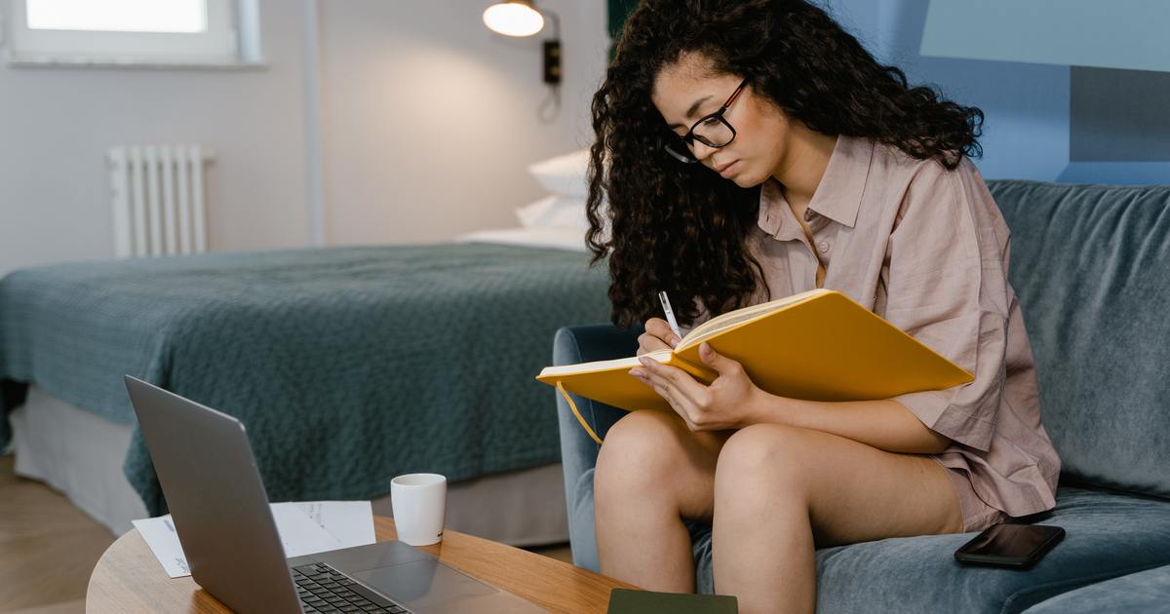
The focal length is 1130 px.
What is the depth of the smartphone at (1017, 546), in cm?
105.8
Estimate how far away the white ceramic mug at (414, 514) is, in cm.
115.8
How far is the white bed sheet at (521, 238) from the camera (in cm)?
333.8
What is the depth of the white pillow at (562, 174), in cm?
360.1
